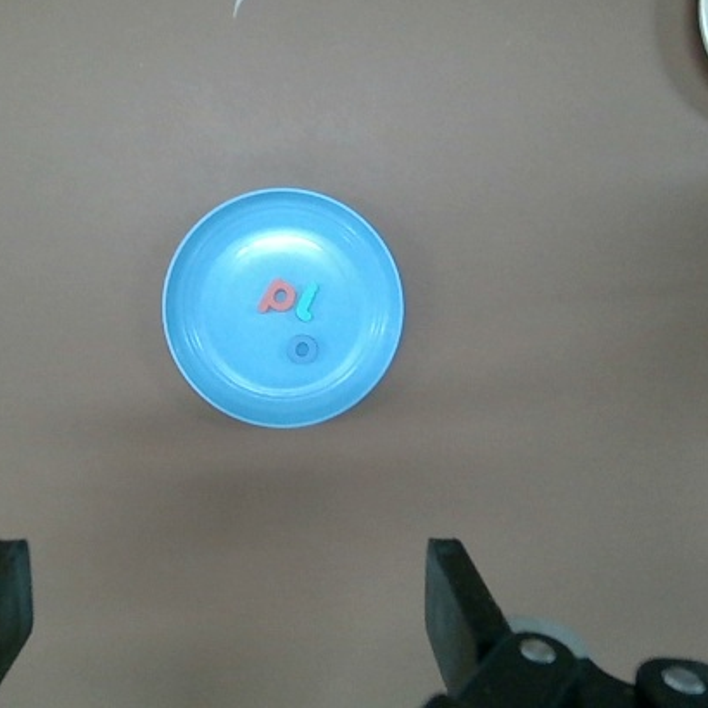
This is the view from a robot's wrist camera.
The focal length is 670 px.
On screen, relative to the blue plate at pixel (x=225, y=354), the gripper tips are lower.
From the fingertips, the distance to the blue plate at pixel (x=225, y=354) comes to 41 cm.
